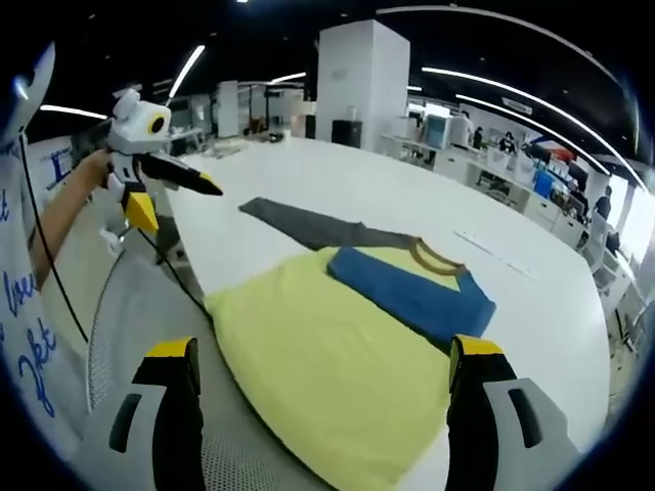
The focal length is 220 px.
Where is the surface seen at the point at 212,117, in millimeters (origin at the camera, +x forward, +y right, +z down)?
(4670, -3114, -3611)

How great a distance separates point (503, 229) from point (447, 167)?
72.25 inches

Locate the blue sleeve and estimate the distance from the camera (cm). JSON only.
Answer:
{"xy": [409, 292], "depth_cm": 34.1}

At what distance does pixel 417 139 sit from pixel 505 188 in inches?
115.48

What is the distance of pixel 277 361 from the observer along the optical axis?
9.46 inches

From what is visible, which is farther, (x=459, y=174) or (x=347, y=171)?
(x=459, y=174)

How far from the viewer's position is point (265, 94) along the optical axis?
4977 millimetres

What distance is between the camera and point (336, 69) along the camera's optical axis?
2.381 meters

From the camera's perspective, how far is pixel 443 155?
199.7cm

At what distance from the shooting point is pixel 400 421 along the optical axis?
17.4cm

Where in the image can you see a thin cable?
[175,273]

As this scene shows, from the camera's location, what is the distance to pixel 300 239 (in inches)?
18.10

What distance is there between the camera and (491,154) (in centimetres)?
162.1

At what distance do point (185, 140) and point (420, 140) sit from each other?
5190mm

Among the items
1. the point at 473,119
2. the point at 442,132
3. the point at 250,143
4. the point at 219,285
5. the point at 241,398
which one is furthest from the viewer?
the point at 473,119

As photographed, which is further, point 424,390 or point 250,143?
point 250,143

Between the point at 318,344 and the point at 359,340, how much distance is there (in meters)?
0.056

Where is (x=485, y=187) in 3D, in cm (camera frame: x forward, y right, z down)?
(354.2, 342.5, -124.9)

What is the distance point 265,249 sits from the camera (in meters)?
0.431
